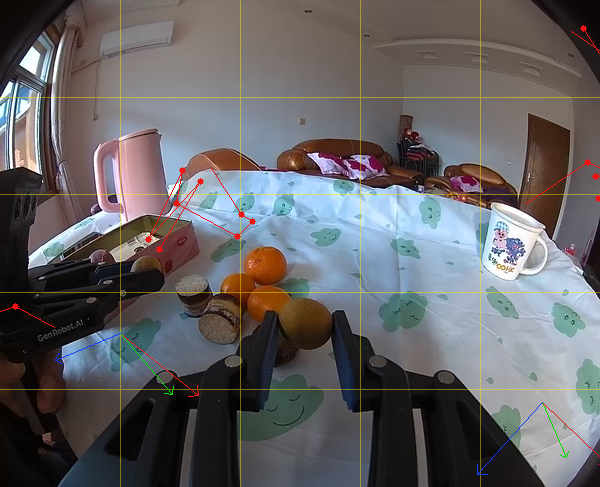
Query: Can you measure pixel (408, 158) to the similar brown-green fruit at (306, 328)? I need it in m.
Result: approx. 4.29 m
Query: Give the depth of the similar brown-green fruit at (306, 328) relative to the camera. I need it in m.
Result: approx. 0.10 m
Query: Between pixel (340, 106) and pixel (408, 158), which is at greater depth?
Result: pixel (408, 158)
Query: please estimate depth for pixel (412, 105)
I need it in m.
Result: approx. 3.45 m
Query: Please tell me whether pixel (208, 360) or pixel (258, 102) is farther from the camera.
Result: pixel (258, 102)
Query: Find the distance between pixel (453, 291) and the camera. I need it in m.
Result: approx. 0.23 m
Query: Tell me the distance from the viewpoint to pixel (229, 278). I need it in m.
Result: approx. 0.21 m
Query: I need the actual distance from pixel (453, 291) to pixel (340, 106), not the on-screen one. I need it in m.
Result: approx. 3.54 m
